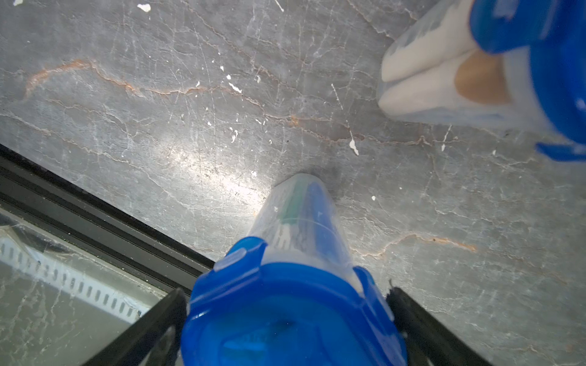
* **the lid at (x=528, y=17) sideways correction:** right 6.3 cm
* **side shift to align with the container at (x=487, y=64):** right 6.8 cm
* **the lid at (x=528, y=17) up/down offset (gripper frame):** up 10.0 cm
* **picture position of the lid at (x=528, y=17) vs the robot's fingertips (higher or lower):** higher
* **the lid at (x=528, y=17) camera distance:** 5.4 cm
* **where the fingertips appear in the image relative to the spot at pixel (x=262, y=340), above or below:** above
